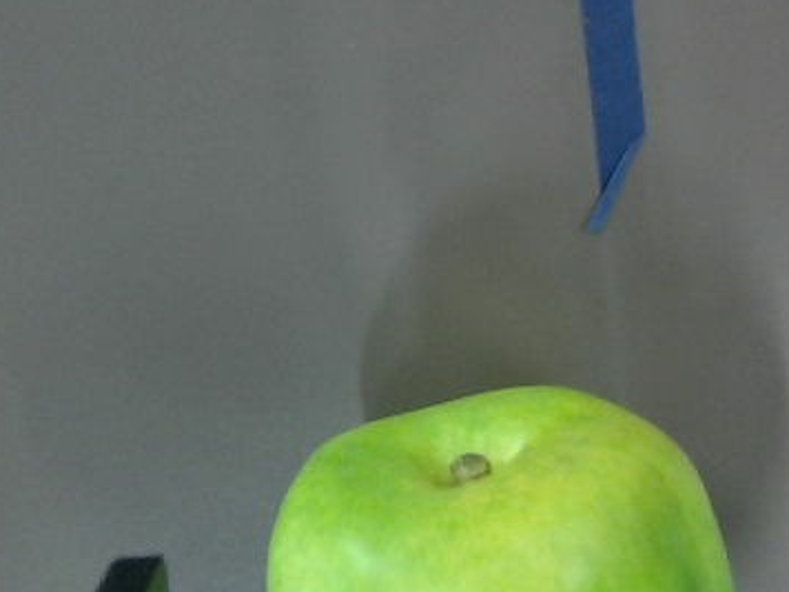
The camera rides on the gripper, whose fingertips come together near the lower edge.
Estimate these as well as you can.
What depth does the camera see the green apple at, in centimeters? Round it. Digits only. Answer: 16
